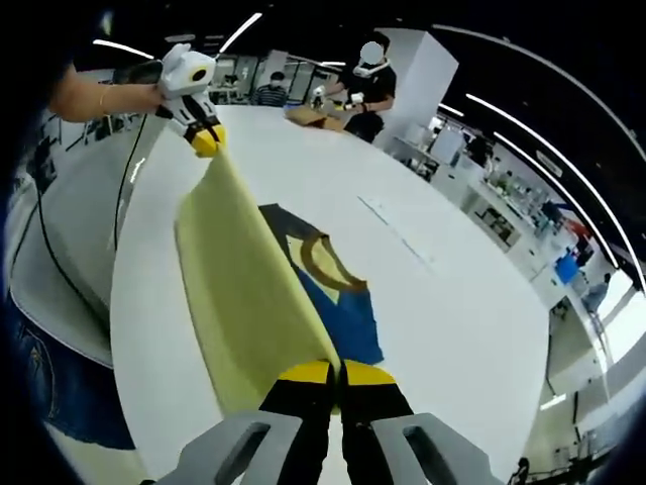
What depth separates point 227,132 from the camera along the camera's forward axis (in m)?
0.687

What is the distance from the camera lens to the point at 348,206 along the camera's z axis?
1.657 feet

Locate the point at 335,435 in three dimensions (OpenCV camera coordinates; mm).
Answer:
(2, 184, 171)

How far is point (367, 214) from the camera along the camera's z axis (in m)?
0.507

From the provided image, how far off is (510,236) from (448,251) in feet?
14.658

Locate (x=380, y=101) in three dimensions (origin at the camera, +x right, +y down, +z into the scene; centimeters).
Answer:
(32.4, -111.3, 116.4)

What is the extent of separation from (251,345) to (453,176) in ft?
7.969

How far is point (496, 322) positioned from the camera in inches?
15.09

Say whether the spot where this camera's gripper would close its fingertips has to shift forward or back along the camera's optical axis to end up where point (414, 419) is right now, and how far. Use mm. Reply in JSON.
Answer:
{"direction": "back", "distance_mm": 75}

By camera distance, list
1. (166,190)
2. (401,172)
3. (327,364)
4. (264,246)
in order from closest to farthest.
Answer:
(327,364) < (264,246) < (166,190) < (401,172)

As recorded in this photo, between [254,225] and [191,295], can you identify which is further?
[191,295]

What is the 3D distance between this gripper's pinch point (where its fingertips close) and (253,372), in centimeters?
9.6

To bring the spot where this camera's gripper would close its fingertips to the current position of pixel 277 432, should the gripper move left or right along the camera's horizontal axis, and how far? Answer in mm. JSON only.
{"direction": "left", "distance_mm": 28}

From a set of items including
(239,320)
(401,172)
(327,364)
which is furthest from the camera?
(401,172)

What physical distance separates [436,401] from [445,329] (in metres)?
0.135

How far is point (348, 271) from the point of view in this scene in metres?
0.348

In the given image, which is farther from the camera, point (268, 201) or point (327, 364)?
point (268, 201)

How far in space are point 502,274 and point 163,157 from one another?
1.162 m

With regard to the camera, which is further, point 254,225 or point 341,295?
point 341,295

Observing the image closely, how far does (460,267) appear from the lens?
0.489 meters

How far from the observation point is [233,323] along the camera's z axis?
178 mm

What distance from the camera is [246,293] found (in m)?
0.166

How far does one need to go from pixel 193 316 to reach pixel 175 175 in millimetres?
402

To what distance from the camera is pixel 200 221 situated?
0.799 feet

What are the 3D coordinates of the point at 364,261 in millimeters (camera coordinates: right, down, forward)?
(56, 0, 380)

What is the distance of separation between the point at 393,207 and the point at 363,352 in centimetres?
45.0

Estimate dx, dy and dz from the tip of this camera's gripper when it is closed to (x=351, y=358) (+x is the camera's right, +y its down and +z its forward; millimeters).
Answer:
(11, 60, 110)
